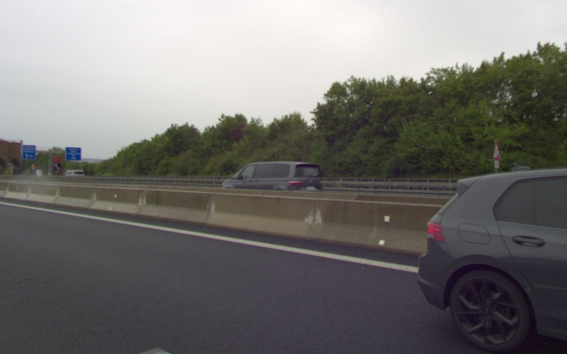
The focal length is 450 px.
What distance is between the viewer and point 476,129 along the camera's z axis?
42.8 m

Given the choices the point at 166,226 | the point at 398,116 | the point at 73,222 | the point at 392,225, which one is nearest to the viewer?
the point at 392,225

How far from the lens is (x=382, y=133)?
53.4 metres

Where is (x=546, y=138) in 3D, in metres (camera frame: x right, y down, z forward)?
(23.94, -3.38, 39.33)

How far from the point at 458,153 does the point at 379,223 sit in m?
39.4

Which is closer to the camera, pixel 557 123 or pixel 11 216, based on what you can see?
pixel 11 216

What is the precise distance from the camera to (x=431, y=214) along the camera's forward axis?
3.85 m

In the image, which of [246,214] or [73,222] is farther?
[73,222]

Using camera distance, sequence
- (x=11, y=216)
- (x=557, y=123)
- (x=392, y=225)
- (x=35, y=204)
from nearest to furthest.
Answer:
(x=392, y=225), (x=11, y=216), (x=35, y=204), (x=557, y=123)

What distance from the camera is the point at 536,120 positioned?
134 ft

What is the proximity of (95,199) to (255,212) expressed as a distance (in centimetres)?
846

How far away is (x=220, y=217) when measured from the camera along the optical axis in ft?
36.5

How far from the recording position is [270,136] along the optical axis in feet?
244

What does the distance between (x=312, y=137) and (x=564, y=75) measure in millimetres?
31624

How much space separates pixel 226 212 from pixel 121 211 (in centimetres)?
521

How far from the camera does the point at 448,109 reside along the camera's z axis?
168 ft

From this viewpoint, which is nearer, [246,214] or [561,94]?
[246,214]

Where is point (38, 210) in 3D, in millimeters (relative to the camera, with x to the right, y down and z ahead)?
(-9206, 1203, 17330)

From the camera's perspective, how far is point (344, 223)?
8.42 m

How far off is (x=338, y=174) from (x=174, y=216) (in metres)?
5.90

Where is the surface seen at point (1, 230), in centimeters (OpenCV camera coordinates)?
(-703, 130, 1153)

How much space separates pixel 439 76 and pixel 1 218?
46.9m

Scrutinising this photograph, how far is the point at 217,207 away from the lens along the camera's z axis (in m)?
11.2
